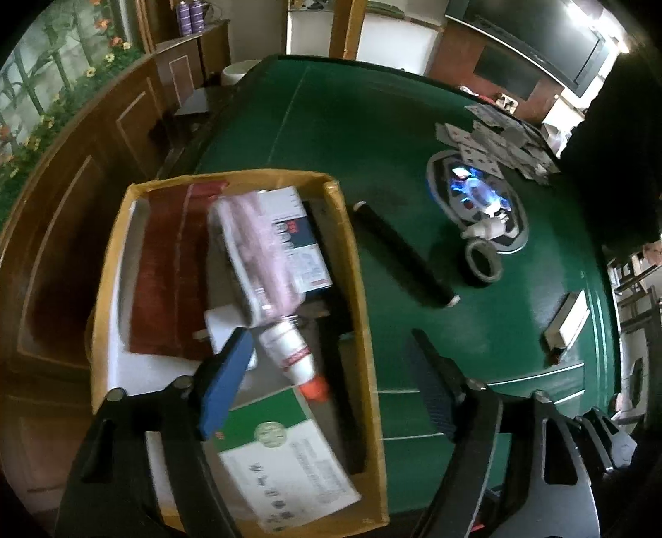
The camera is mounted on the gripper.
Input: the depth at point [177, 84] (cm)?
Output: Approximately 87.1 cm.
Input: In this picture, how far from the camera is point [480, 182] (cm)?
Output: Approximately 34.0 cm.
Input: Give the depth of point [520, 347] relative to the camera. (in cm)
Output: Approximately 23.7 cm.
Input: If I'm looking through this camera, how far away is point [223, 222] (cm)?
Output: Approximately 16.1 cm.
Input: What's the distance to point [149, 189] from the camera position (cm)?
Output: Approximately 20.4 cm.
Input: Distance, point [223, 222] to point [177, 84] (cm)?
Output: Approximately 135.8 cm.
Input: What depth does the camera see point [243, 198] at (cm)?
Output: Approximately 17.2 cm.
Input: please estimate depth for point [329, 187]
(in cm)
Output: Approximately 23.7 cm.
